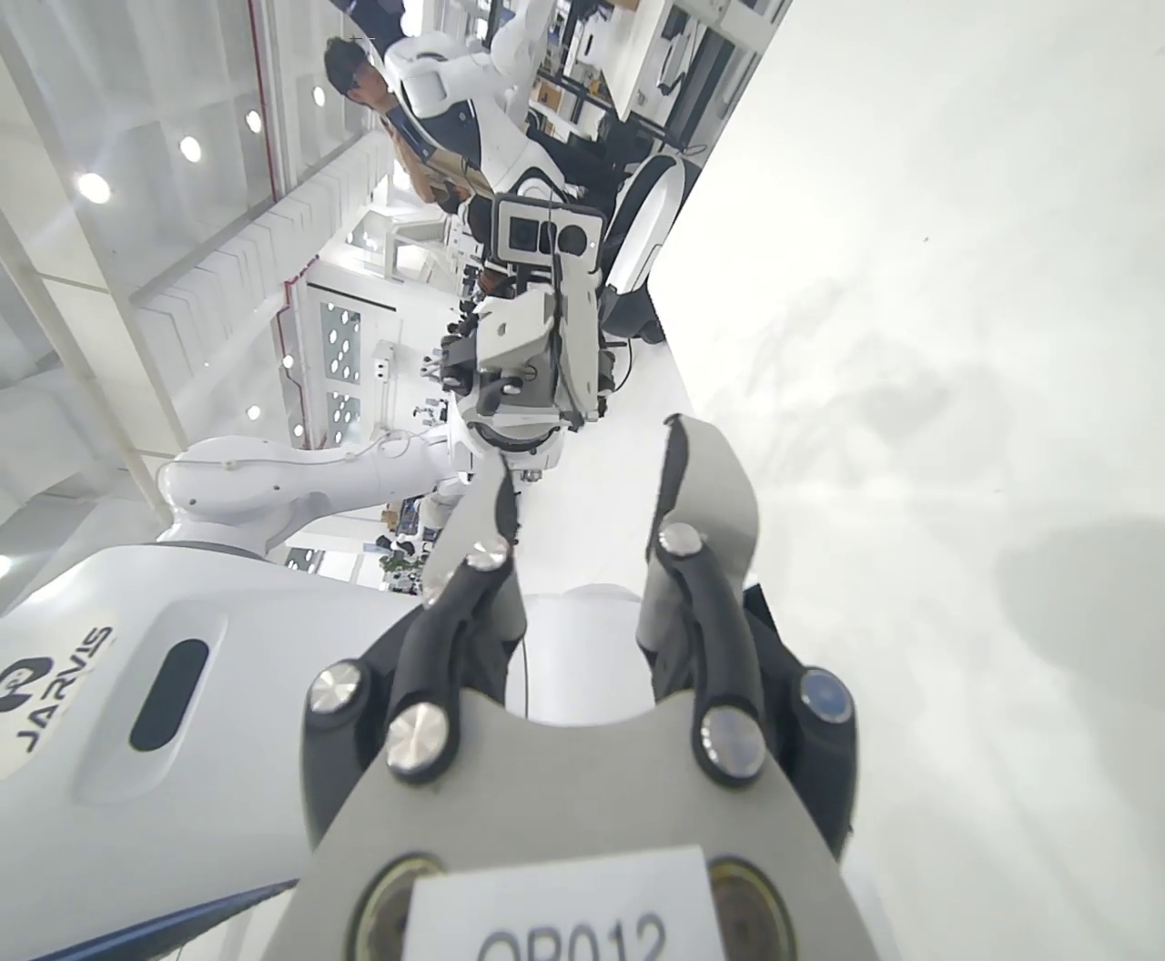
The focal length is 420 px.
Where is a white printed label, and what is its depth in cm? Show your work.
Position in the image: (644, 905)
Endpoints: (410, 903), (712, 903)
Size in the image = 712 - 410 = 302 px
Physical size ≈ 3.3 cm
Depth = focal length * physical size / size in the image = 420 * 3.3 / 302 = 4.6 cm
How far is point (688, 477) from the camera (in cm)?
10.2
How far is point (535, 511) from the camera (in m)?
3.740
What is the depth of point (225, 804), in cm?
27.4
